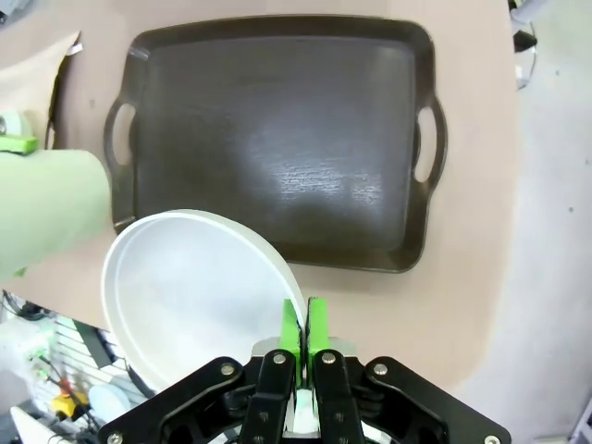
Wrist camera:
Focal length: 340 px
Input: Next, the distance between the spot at (573,190) and the spot at (122,117). Give it in centimeters. Just the number.
Output: 159.6
Input: Next, the distance between the spot at (576,95) and the spot at (337,237). Give it in centimeters. Just the number.
Output: 149.1
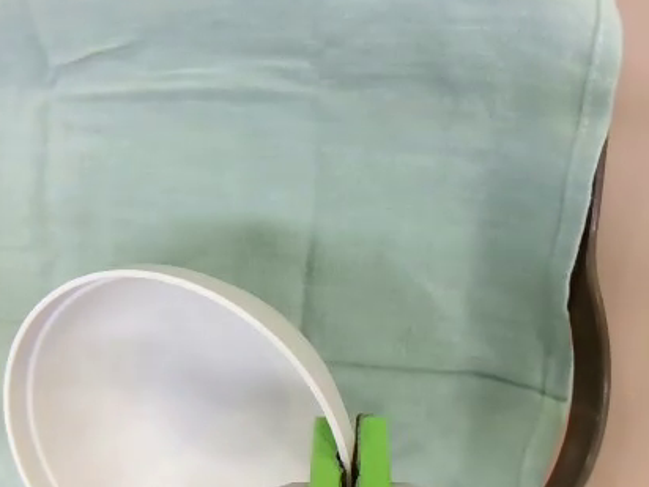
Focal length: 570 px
Input: Next, the distance between the spot at (572,304) and the spot at (353,210). Give it in centimeters. Just the number.
Output: 8.1
Input: Next, the distance between the spot at (249,16) and the spot at (580,249). Give it in centimeters. Just the number.
Output: 13.4
